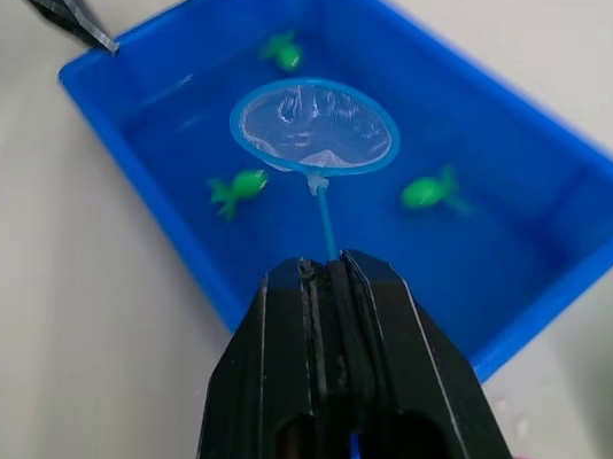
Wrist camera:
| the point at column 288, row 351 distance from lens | 0.060 m |
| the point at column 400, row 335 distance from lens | 0.063 m |
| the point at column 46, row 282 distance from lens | 0.288 m |
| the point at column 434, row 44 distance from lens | 0.250 m |
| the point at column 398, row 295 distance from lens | 0.071 m |
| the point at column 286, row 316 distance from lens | 0.066 m |
